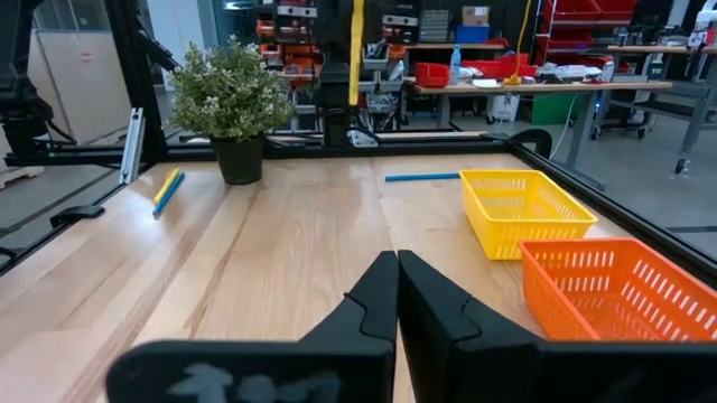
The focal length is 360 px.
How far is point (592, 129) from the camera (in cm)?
411.0
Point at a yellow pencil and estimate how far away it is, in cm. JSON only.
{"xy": [175, 171], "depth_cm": 64.0}
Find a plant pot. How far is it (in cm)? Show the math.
Pixel: (238, 155)
Opposite edges: (218, 161), (262, 160)
Size in pixels = √((262 − 218)² + (161 − 160)²) = 44 px
Actual size ≈ 6.9 cm
Depth = focal length × actual size ÷ size in pixels = 360 × 6.9 ÷ 44 = 56.5 cm
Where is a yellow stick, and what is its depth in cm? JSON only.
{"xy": [356, 17], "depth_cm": 41.6}
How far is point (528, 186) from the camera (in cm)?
50.0
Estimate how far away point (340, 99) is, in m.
0.688
